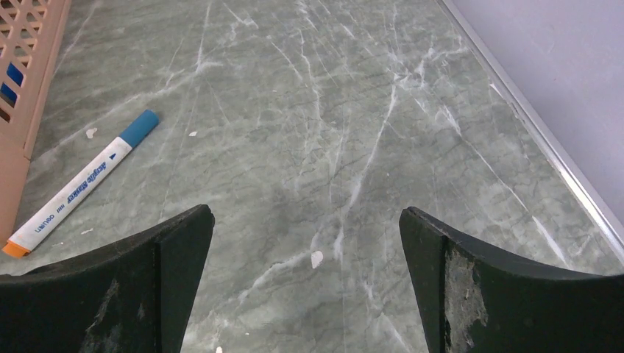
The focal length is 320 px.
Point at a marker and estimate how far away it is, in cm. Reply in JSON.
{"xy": [35, 229], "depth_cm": 19.1}
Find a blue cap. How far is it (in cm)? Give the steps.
Location: (143, 124)
Edge pixels: (126, 142), (154, 113)
Span in the image = √((154 − 126)² + (142 − 113)²) = 40 px
Real span ≈ 3.0 cm
Depth = focal length × real span ÷ span in the image = 320 × 3.0 ÷ 40 = 24.0 cm
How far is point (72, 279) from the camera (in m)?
0.068
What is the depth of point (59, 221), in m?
0.202
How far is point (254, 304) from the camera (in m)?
0.185
